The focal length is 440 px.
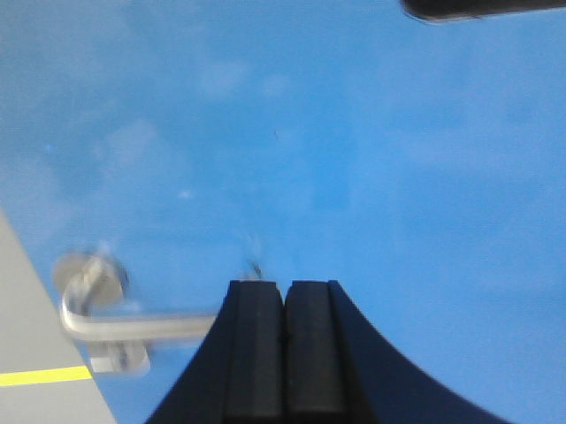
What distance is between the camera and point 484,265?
0.337 metres

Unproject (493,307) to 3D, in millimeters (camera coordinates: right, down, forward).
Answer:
(174, 91, 362)

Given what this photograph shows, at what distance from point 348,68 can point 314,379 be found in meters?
0.211

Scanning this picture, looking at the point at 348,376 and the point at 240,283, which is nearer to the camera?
the point at 348,376

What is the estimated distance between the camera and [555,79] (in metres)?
0.260

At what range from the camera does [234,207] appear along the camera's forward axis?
0.317 m

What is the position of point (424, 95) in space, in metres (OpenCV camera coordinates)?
(0.087, -0.062, 0.267)

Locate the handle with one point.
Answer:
[133, 326]

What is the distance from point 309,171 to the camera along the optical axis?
0.983 feet

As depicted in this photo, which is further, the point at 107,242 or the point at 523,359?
the point at 523,359

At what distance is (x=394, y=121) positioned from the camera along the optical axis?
27.8cm

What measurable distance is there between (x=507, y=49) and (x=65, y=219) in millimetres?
315

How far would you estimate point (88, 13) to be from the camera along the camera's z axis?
251 mm

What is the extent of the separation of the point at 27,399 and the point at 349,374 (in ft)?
5.941

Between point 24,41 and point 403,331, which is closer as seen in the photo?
point 24,41

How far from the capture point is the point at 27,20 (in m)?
0.253

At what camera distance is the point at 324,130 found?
0.929 ft

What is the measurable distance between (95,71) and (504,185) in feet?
0.906
